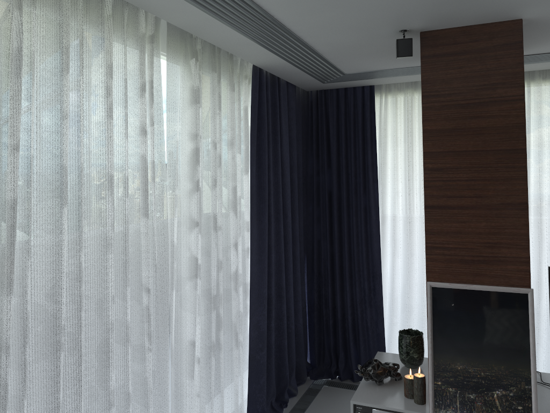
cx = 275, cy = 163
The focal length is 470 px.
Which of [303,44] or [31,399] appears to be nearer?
[31,399]

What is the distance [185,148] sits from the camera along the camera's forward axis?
8.46 ft

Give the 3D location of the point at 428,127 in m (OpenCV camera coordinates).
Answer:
(0.83, -0.20, 2.55)

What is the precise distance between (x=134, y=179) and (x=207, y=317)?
101cm

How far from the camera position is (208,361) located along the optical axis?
2.71m

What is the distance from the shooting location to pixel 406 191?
4.03 m

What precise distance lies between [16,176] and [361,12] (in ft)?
5.36

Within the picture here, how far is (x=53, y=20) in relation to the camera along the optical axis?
177cm

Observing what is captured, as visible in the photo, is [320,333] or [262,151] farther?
[320,333]

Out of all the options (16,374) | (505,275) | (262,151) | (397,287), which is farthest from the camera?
(397,287)

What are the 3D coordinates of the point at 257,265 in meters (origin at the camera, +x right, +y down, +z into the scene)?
(-0.12, 0.72, 3.34)

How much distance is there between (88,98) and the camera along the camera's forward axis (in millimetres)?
1973

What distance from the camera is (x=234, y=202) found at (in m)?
2.99

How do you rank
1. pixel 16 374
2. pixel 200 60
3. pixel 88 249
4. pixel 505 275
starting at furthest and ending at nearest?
pixel 200 60 → pixel 505 275 → pixel 88 249 → pixel 16 374

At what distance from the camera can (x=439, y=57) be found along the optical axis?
2.54 m

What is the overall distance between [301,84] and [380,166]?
980mm

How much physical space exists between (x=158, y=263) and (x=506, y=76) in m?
1.99

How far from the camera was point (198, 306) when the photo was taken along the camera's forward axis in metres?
2.63

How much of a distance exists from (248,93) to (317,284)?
1.92 meters

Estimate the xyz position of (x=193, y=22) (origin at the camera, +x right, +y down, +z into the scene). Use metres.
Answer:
(-0.41, -0.71, 2.38)

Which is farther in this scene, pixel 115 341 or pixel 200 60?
pixel 200 60

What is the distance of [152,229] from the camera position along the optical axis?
7.46 ft

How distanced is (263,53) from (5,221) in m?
1.88
